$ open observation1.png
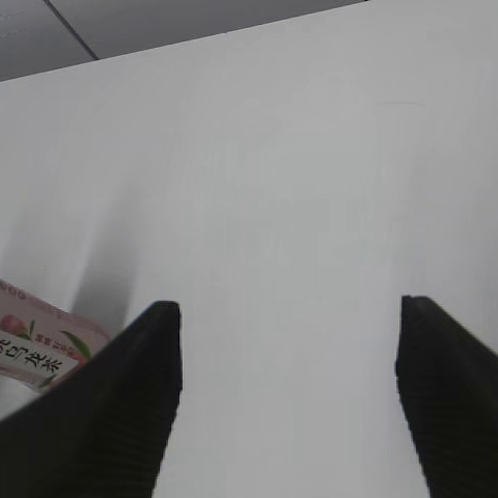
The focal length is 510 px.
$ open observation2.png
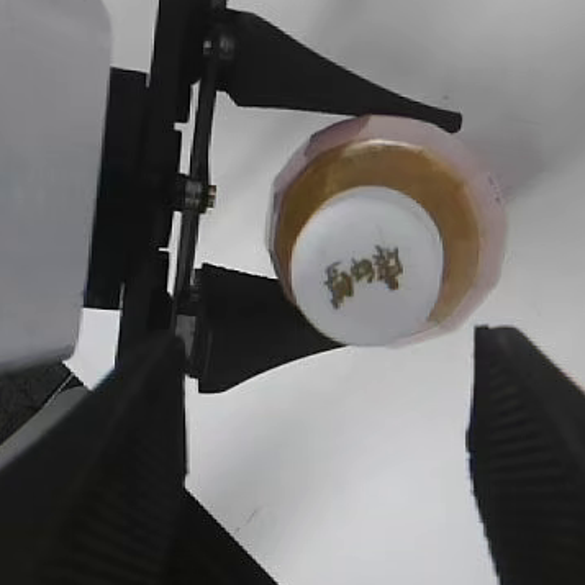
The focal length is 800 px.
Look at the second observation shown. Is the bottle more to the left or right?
right
